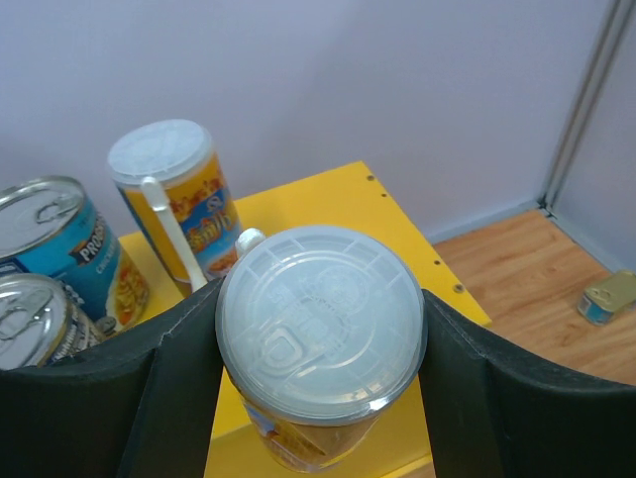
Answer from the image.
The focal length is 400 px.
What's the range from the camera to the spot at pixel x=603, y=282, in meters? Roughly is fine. 0.64 m
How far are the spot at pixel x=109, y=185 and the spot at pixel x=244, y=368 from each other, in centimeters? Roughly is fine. 52 cm
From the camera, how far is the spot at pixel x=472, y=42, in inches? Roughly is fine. 23 in
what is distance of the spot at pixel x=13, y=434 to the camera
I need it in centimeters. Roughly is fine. 5 cm
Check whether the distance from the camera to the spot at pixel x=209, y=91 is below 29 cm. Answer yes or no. No
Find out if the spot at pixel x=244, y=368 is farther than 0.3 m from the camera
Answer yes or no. No
